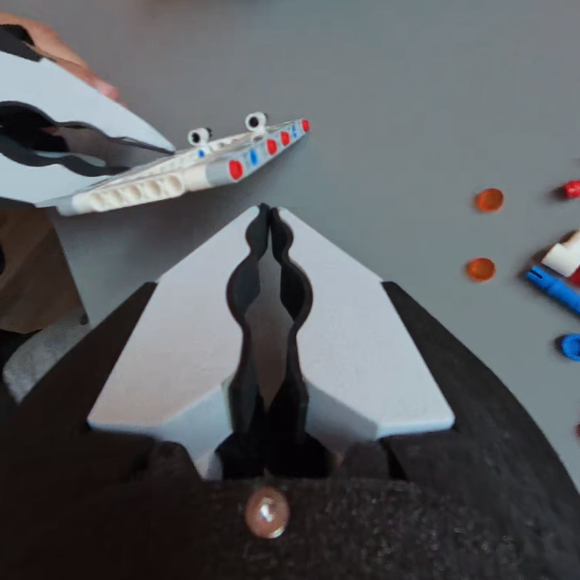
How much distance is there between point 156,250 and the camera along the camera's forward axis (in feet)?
0.700

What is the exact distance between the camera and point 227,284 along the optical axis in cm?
9.5

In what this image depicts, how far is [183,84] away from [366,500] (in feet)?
0.795

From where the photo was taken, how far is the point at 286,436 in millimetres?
162

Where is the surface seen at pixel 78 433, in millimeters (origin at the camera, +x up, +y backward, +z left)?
(-23, -64, 35)

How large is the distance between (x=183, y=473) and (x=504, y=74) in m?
0.165

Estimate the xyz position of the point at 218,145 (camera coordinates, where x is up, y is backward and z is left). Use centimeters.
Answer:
(6.6, -16.5, 3.3)

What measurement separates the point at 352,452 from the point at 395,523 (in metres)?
0.012

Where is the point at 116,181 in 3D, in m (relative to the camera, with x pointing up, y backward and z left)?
(0.041, -0.135, 0.065)

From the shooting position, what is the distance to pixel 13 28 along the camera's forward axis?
0.527 ft

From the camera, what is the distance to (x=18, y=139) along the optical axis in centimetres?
19.3

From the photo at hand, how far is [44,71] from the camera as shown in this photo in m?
0.149

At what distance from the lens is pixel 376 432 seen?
0.067 meters

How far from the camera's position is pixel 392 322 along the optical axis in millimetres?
87

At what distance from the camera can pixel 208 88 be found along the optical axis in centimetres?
21.1
